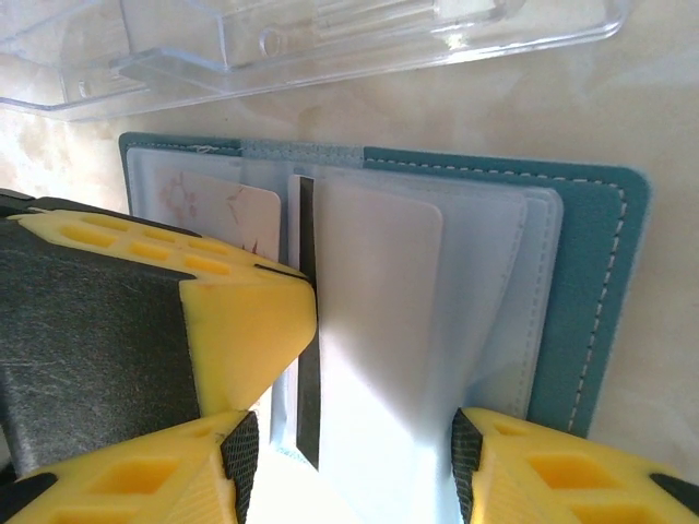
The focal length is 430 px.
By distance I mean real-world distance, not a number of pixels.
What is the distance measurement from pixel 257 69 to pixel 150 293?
7.4cm

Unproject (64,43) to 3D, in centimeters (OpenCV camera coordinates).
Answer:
(-11.4, -8.9, 17.0)

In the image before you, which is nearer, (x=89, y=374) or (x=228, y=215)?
(x=89, y=374)

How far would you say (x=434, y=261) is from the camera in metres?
0.091

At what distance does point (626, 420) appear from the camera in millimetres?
89

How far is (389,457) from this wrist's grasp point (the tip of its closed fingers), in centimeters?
2.5

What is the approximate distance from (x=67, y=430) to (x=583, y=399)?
103mm

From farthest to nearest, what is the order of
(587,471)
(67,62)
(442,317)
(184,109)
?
(67,62) → (184,109) → (442,317) → (587,471)

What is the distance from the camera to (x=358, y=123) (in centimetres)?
10.7

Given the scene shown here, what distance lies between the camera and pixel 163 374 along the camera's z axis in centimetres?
8.2

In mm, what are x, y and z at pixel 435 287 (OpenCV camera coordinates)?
(18, 4, 92)

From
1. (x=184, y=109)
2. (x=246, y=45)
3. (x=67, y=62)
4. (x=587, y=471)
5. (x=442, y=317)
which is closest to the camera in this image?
(x=587, y=471)

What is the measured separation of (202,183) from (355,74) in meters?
0.060

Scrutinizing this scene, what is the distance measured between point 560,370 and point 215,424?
0.070 m

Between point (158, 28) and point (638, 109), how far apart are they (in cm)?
13.8

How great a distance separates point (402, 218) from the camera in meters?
0.094

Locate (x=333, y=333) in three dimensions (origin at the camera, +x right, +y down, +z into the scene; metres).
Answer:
(-0.004, 0.017, 0.112)

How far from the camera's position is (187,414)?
0.086m

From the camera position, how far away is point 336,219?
0.105 metres

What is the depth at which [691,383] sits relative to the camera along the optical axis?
0.081m

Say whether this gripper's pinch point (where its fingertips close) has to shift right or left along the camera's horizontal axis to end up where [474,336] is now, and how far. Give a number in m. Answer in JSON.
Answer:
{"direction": "right", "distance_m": 0.026}

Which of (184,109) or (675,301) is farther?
(184,109)

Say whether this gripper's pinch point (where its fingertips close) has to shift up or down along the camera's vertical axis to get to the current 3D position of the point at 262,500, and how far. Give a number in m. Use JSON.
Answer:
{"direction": "down", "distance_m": 0.057}

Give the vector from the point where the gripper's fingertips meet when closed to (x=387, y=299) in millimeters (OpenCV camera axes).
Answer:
(8, -28, 6)

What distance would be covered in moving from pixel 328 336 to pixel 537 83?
0.075 m

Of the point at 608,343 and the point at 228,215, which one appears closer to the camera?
the point at 608,343

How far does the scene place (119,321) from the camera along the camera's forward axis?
0.077 metres
